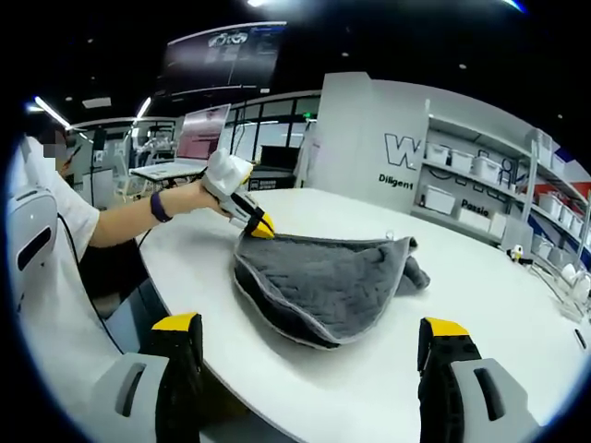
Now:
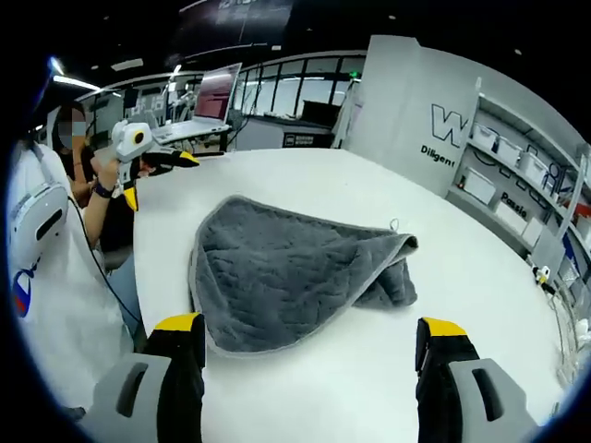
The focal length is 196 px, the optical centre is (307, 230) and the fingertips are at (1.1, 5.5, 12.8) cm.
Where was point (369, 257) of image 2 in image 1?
[394, 254]
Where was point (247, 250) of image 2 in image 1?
[296, 265]
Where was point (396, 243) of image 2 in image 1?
[403, 243]
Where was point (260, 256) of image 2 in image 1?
[311, 267]
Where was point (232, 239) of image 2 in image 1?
[268, 261]
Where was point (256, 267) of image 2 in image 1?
[311, 277]
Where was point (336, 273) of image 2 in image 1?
[375, 271]
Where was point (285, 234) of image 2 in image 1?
[310, 253]
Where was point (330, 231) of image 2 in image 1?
[342, 247]
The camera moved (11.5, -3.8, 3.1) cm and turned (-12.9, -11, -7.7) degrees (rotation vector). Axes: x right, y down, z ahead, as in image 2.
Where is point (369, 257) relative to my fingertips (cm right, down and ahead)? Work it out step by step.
In image 1: (394, 254)
Lens distortion: too large to triangulate
Estimated depth ≈ 23.2 cm
Right of the camera ≈ 7.7 cm
Down from the camera ≈ 3.4 cm
From the fingertips = (right, down, depth) - fingertips = (7.7, 3.4, 23.2) - (1.1, 5.5, 12.8) = (6.6, -2.1, 10.4) cm
If I closed now, would that point be between the fingertips? no
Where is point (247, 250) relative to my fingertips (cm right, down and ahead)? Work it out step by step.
In image 1: (296, 265)
Lens distortion: small
With the camera's turn undone = (296, 265) rotated by (12.9, 11, 7.7) degrees = (332, 221)
Parallax in x = 332 - 247 = 85 px
Pixels from centre = 332 - 307 = 25 px
Depth = (focal length × move right - pixels from centre × move ahead) / parallax = (196 × 11.5 - 25 × 3.1) / 85 = (2254 - 77.5) / 85 = 2176.5 / 85 = 25.6 cm
Right of the camera ≈ -8.2 cm
Down from the camera ≈ 2.7 cm
From the fingertips = (right, down, depth) - fingertips = (-8.2, 2.7, 25.6) - (1.1, 5.5, 12.8) = (-9.3, -2.8, 12.8) cm
If I closed now, would that point be between the fingertips? no
